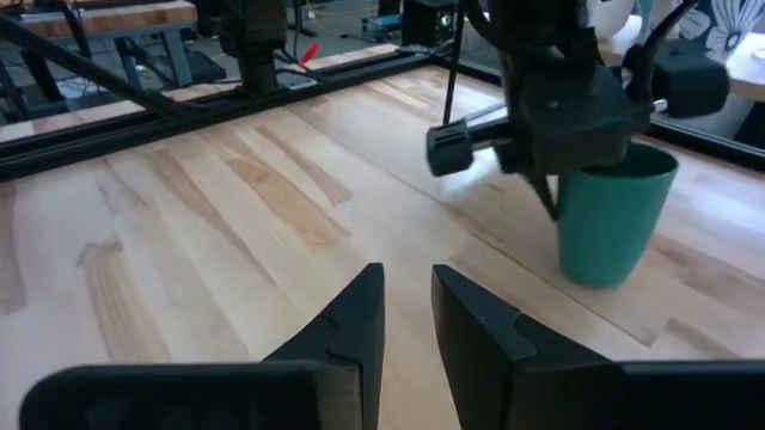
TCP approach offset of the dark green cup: 159 mm
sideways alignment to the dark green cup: 153 mm right
